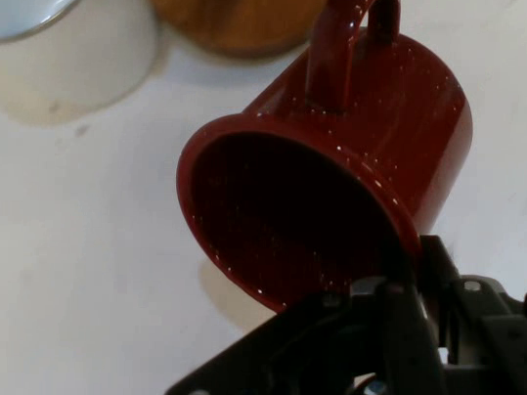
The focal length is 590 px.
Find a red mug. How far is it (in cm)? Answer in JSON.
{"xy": [388, 159], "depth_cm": 17.0}
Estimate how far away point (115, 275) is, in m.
0.37
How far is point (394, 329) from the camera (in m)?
0.11
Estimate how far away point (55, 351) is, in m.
0.36
